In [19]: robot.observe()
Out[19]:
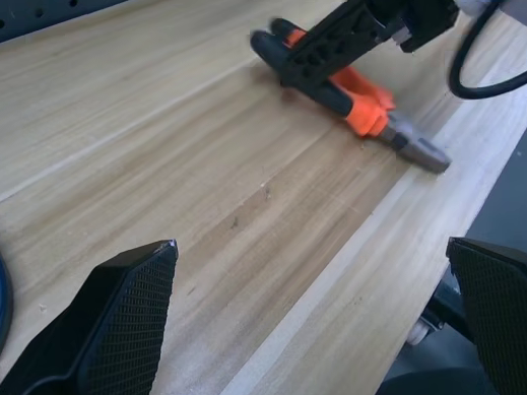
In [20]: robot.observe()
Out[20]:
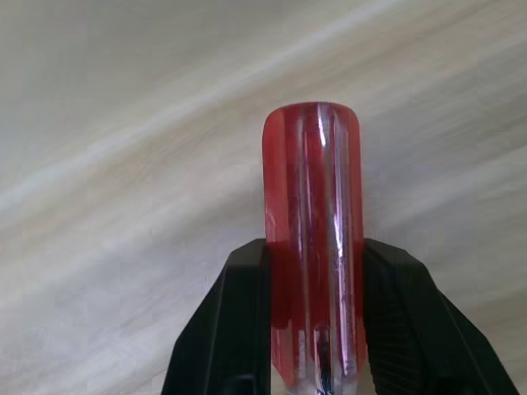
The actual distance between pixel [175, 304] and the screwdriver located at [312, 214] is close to 7.1 cm.
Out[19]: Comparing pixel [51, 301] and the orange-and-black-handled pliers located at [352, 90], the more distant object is the orange-and-black-handled pliers located at [352, 90].
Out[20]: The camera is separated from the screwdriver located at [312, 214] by 8.8 cm.
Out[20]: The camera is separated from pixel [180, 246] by 13.8 cm.
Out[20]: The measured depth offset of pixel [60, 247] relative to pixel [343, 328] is 5.8 cm.
